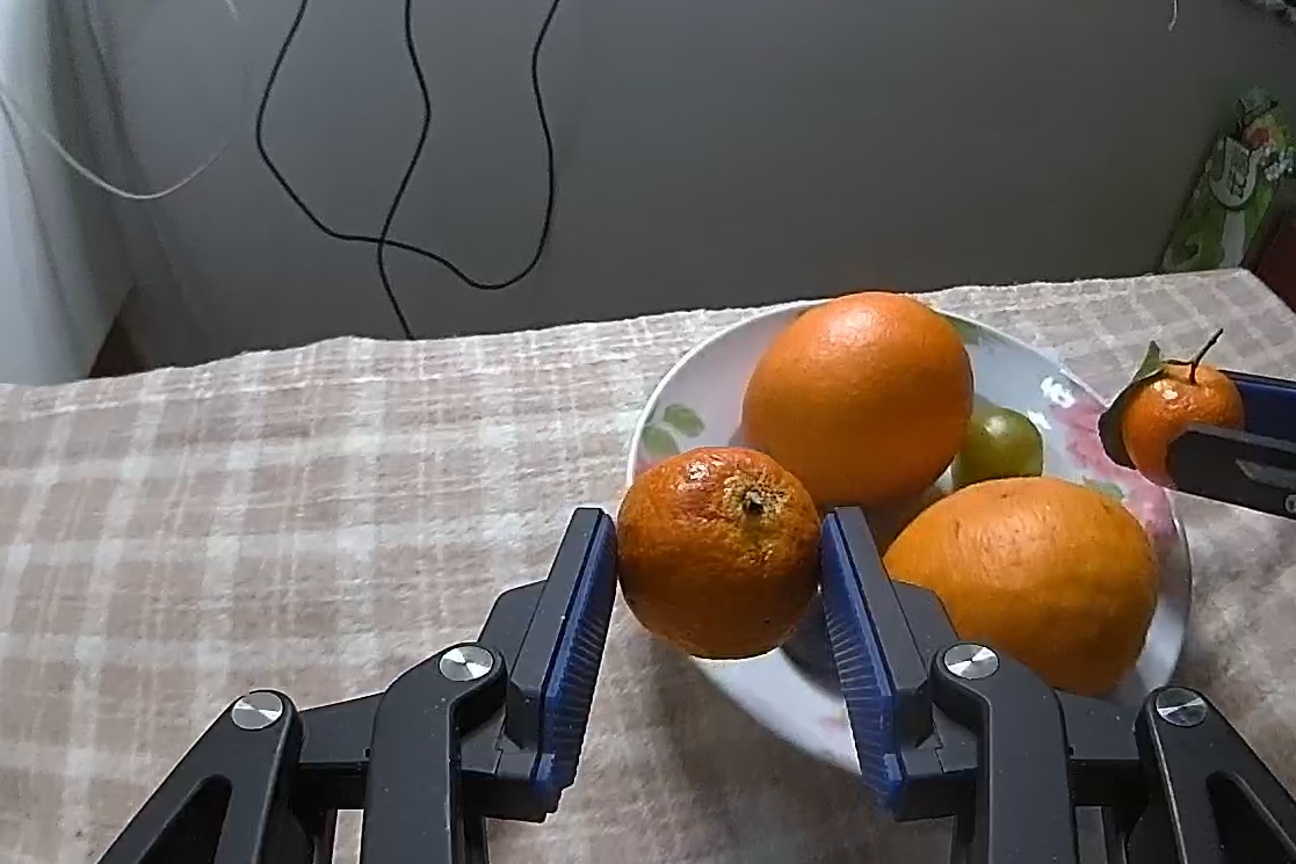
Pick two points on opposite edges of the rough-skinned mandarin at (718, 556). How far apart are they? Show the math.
Actual size ≈ 3.7 cm
Endpoints: (718, 448), (718, 658)
Apparent size = 658 - 448 = 210 px
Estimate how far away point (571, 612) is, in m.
0.09
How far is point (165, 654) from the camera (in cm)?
15.0
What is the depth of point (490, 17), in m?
0.43
